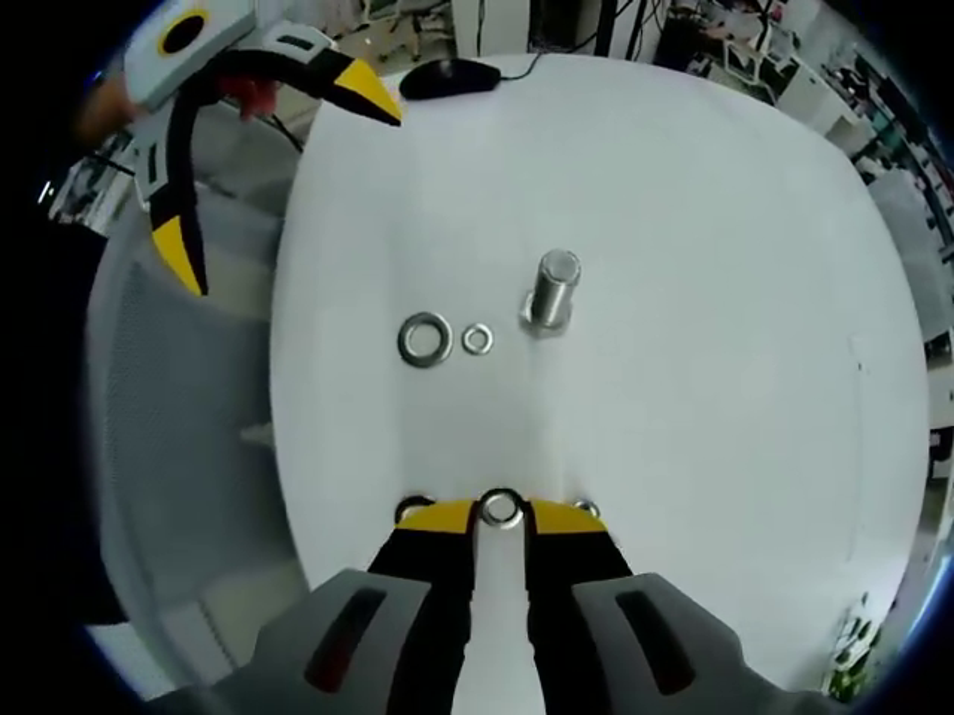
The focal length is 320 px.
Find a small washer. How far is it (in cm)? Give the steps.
Pixel: (422, 319)
Edge pixels: (425, 312), (425, 367)
Apparent span = 367 − 312 = 55 px
Physical span ≈ 3.6 cm
Depth = focal length × physical span ÷ apparent span = 320 × 3.6 ÷ 55 = 20.9 cm
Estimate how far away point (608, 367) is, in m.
0.187
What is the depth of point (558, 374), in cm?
18.9
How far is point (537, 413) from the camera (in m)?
0.185
